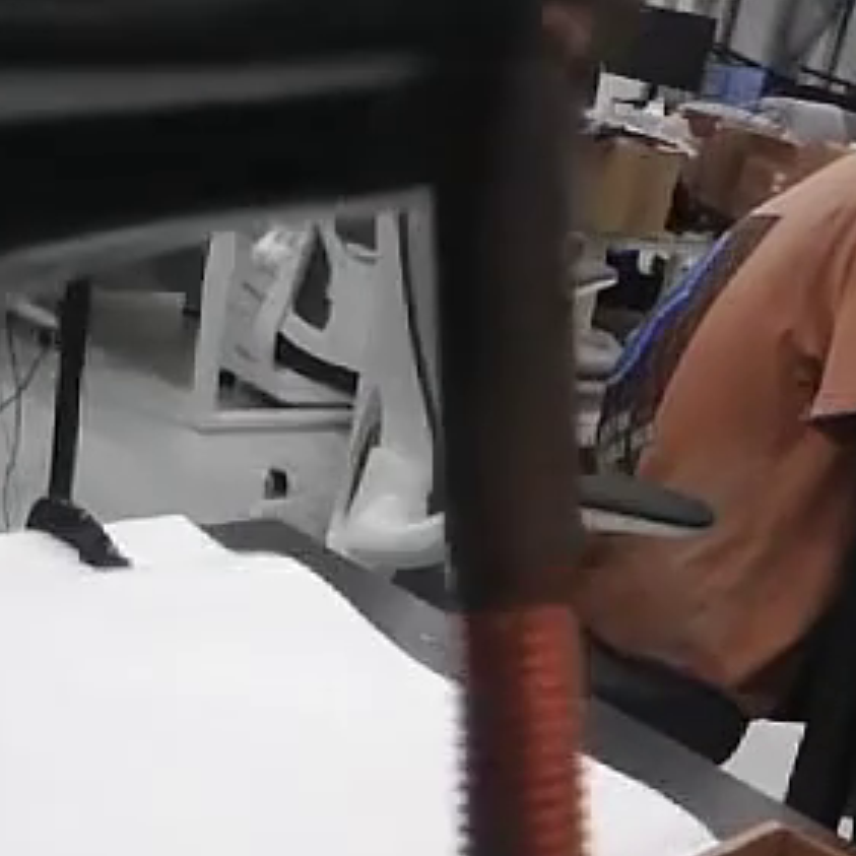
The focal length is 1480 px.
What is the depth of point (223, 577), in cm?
82.5
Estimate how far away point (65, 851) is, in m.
0.55
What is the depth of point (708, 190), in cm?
373.4
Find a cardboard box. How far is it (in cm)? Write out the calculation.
Pixel: (626, 178)
Edges: (622, 236), (634, 140)
Size in the image = √((634 - 622)² + (236 - 140)²) = 97 px
Actual size ≈ 20.8 cm
Distance = focal length · actual size / size in the image = 1480 · 20.8 / 97 = 317.4 cm
